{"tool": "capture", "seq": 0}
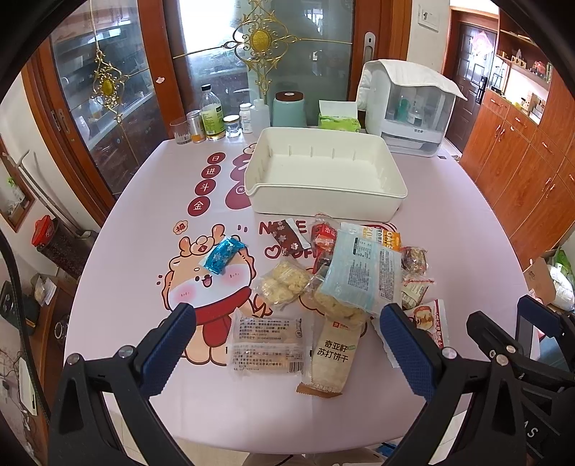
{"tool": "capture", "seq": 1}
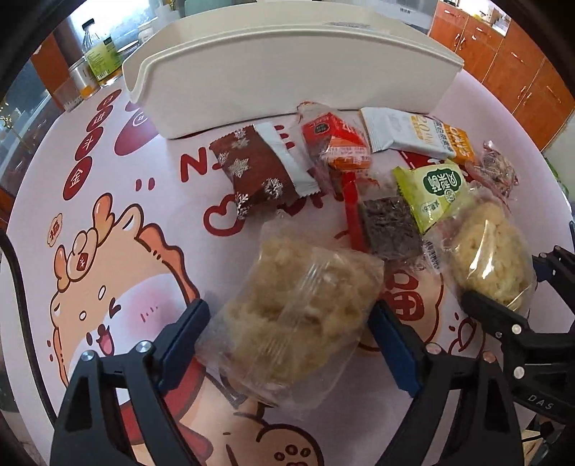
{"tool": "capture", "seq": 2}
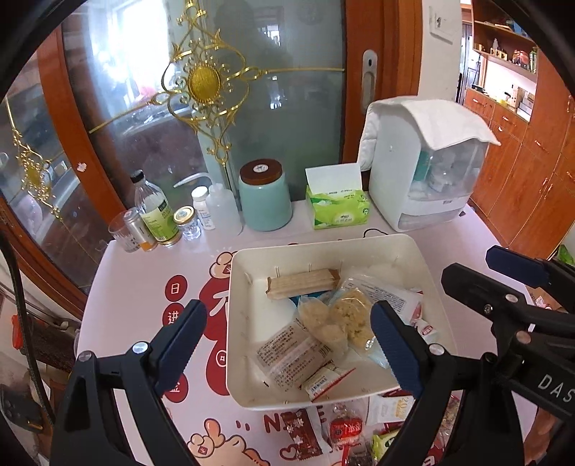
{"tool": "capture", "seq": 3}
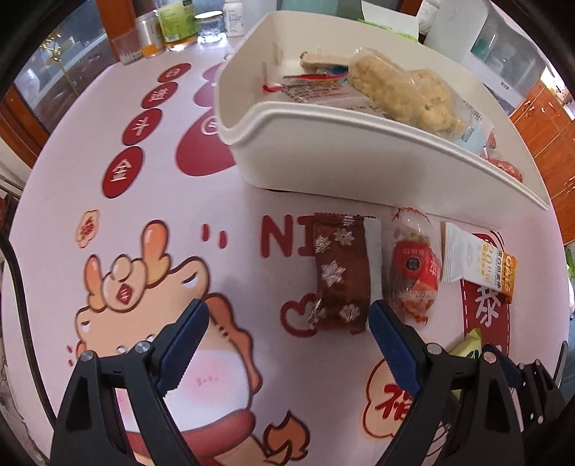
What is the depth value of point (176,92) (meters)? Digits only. 0.212
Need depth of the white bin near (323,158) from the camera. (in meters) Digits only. 0.118
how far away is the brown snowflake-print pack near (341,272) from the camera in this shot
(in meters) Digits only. 0.136
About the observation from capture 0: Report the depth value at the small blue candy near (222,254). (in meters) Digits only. 0.371
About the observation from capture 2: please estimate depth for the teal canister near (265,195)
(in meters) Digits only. 0.428
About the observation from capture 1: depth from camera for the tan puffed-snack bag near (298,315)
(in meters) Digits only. 0.089
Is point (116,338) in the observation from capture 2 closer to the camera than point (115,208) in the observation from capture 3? no
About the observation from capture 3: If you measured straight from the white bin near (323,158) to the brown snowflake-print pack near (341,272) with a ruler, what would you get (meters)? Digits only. 0.071
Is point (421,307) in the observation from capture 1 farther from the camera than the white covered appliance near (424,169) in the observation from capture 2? no
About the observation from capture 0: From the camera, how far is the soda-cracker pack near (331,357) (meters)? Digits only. 0.277
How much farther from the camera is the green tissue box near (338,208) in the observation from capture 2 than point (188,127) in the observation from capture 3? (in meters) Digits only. 0.264
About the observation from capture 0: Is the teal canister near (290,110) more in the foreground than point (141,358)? no
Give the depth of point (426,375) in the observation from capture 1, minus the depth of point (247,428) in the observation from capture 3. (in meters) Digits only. -0.056
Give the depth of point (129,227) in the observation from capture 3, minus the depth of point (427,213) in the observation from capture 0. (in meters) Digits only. -0.298
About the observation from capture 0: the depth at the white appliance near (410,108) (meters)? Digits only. 0.481
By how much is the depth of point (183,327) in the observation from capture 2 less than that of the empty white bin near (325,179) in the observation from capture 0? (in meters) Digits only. 0.433
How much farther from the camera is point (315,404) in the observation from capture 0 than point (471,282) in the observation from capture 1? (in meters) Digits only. 0.146
